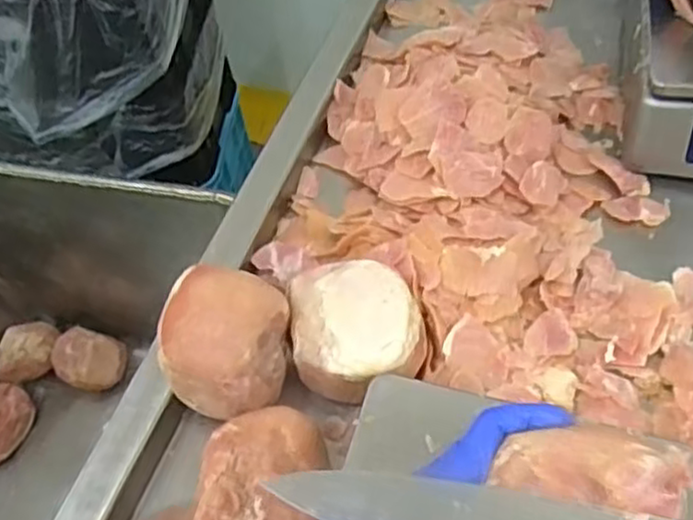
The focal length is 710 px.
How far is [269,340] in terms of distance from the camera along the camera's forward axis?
56.3 centimetres

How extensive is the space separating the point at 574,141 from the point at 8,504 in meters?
1.150

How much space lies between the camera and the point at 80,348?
1.329m

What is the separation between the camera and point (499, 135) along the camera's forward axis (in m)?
0.711

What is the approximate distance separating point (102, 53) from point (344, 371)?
0.936 metres

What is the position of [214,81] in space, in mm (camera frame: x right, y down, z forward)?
(-286, -386, 1546)

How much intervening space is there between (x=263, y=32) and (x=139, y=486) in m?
1.494

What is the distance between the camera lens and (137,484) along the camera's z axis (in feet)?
1.890

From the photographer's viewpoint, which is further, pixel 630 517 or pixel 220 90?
pixel 220 90

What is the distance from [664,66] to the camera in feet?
2.454

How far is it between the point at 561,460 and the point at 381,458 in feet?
0.419

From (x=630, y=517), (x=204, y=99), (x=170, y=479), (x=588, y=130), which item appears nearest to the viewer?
(x=630, y=517)

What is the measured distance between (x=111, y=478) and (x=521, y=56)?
2.009 feet

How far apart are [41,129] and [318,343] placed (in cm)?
93.5

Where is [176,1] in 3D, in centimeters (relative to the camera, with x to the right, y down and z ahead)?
(-31.6, -48.0, 132.8)

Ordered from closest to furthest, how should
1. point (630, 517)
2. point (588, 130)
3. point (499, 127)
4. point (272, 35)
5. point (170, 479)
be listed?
point (630, 517), point (170, 479), point (499, 127), point (588, 130), point (272, 35)

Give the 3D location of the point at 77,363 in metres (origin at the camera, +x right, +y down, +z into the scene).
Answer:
(-0.498, 0.192, 1.325)

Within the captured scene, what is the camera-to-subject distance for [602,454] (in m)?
0.375

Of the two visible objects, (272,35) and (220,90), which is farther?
(272,35)

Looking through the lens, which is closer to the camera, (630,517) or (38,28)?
(630,517)

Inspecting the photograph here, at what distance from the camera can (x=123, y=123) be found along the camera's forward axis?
137.4 cm

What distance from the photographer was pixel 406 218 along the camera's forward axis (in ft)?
2.303

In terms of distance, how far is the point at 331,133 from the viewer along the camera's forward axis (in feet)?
2.617
